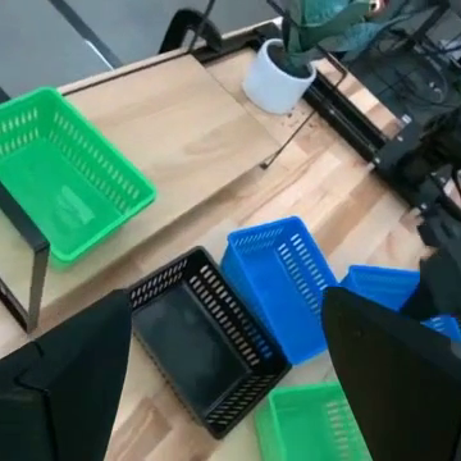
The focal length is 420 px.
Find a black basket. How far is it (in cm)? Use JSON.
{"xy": [214, 351], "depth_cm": 45.1}
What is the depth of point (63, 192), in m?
0.406
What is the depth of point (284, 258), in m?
0.544
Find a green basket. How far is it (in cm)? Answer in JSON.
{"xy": [80, 190], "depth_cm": 41.4}
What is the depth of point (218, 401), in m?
0.426
